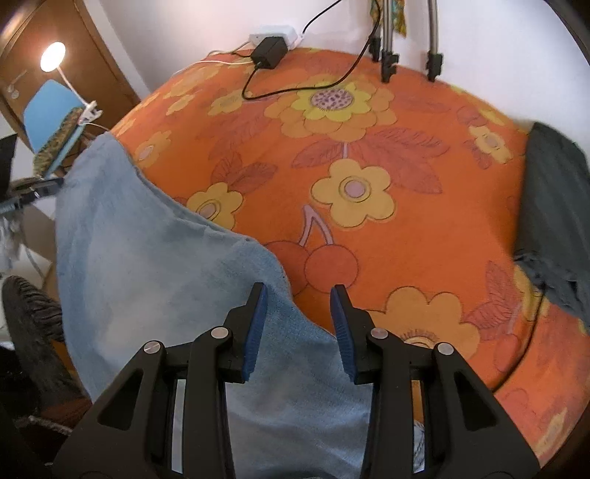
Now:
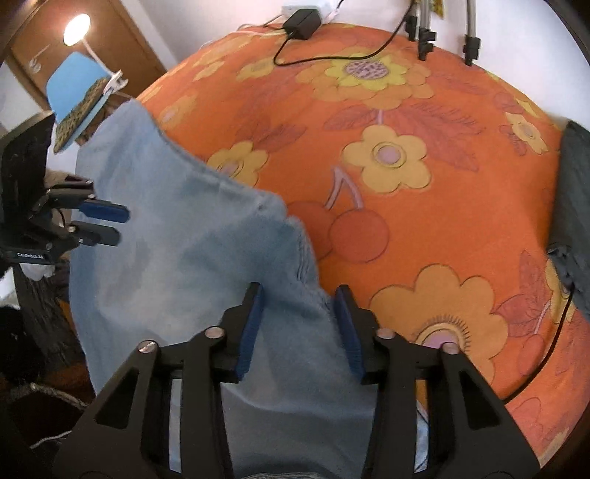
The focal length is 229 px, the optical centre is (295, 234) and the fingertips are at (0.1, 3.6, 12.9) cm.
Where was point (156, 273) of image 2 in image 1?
[148, 313]
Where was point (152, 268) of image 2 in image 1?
[144, 308]
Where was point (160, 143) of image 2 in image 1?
[138, 183]
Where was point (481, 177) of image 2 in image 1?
[445, 198]
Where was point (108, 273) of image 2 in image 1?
[101, 313]
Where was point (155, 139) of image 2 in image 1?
[133, 179]
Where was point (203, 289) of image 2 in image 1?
[193, 323]
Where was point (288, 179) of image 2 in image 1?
[263, 221]
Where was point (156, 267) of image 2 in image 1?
[147, 307]
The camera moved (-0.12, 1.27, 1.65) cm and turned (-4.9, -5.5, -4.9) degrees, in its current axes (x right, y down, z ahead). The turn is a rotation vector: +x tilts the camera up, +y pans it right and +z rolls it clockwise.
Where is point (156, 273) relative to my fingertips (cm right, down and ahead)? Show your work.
Match in image 1: (148, 313)
Lens distortion: too large to triangulate
Estimated depth ≈ 15.2 cm
Right of the camera ≈ -10.8 cm
Down from the camera ≈ 3.1 cm
From the fingertips = (right, down, depth) - fingertips = (-10.8, 3.1, 15.2) - (0.1, 3.6, 12.9) = (-10.9, -0.5, 2.3) cm
Between the fingers? no
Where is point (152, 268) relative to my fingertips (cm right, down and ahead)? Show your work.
Match in image 1: (144, 308)
Lens distortion: too large to triangulate
Estimated depth ≈ 15.6 cm
Right of the camera ≈ -11.5 cm
Down from the camera ≈ 2.7 cm
From the fingertips = (right, down, depth) - fingertips = (-11.5, 2.7, 15.6) - (0.1, 3.6, 12.9) = (-11.6, -0.9, 2.7) cm
Between the fingers? no
